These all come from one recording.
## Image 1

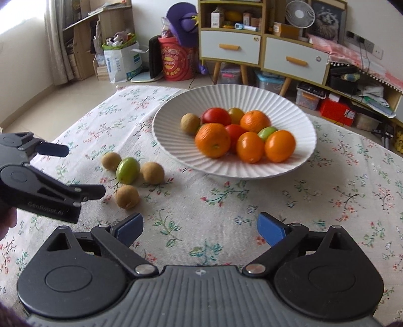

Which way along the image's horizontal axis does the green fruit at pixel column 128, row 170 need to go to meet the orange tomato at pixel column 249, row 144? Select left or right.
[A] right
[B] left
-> [A]
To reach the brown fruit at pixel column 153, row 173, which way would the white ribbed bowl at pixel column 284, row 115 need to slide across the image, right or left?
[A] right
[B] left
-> [B]
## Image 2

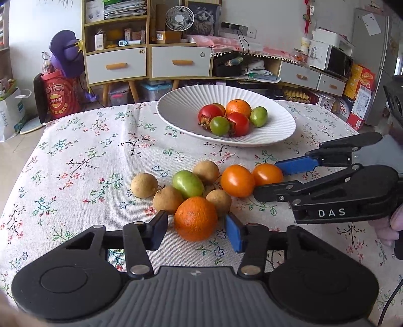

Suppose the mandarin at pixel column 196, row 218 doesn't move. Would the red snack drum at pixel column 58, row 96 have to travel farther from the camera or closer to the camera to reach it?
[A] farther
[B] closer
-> [B]
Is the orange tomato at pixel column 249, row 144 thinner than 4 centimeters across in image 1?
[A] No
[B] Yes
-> [B]
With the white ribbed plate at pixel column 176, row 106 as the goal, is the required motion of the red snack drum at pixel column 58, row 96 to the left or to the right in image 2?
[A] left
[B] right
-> [B]
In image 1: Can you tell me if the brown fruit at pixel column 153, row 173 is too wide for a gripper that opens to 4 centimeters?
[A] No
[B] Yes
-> [A]
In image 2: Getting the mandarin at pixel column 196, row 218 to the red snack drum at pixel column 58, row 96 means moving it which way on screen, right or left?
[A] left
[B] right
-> [A]
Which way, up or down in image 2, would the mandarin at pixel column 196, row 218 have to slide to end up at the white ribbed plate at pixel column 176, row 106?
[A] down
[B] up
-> [B]
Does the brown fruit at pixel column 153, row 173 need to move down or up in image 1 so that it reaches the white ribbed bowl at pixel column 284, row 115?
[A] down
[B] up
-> [B]
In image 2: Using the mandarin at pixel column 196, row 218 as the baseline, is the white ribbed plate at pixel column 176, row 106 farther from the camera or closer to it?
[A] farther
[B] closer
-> [A]
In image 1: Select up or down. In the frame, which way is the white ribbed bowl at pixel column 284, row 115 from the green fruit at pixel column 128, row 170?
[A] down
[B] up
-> [B]
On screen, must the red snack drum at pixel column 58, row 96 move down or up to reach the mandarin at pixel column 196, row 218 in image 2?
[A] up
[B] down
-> [B]
